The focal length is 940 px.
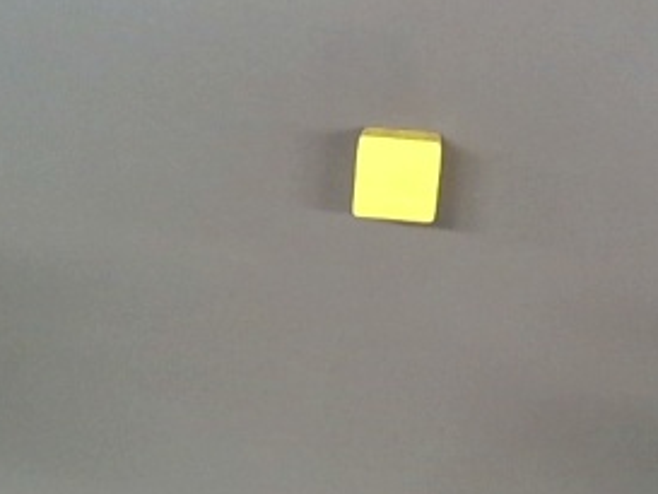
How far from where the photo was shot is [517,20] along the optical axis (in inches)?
22.46

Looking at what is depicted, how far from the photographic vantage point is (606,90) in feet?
1.879

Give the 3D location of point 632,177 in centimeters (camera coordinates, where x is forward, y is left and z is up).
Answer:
(58.3, -19.6, 4.5)

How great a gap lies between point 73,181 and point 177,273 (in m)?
0.090

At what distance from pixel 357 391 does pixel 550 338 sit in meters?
0.135

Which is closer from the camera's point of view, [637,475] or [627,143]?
[627,143]

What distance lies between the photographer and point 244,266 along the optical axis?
24.86 inches

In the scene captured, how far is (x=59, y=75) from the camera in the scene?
618 mm

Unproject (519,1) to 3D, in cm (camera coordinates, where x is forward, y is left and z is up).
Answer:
(56.8, -11.9, 15.4)

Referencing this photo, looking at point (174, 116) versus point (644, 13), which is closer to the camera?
point (644, 13)

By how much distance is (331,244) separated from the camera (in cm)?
62.0

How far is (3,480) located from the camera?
0.691 metres

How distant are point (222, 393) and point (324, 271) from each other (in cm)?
11.2

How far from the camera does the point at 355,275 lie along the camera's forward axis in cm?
62.3

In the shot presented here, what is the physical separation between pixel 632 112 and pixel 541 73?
6.4cm

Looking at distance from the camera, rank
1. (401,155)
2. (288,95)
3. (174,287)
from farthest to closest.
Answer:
(174,287), (288,95), (401,155)

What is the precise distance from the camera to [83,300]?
65.2 centimetres

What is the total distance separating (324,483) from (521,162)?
0.260m

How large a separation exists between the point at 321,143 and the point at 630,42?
0.207 metres

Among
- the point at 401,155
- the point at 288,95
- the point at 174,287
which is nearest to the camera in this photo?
the point at 401,155

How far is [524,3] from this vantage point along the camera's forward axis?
568 mm

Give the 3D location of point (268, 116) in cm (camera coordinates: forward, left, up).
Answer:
(60.6, 3.7, 8.4)
